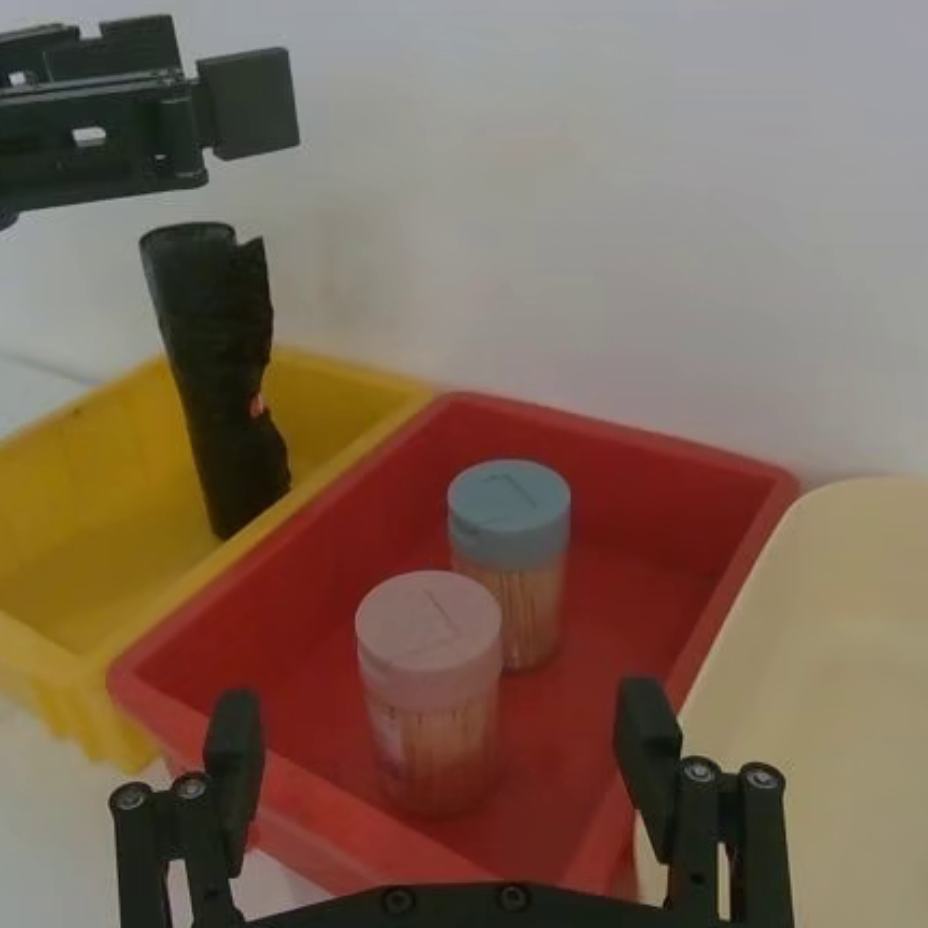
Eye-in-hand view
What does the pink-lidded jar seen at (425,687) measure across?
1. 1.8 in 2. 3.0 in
1. 1.8 in
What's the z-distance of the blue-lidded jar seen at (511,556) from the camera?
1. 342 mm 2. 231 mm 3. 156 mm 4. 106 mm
1. 342 mm
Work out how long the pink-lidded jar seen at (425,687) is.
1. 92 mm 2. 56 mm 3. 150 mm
1. 92 mm
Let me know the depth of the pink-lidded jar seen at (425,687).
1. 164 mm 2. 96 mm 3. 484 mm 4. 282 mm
4. 282 mm
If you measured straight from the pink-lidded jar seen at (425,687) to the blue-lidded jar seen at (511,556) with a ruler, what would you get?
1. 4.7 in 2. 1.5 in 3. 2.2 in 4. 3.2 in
4. 3.2 in
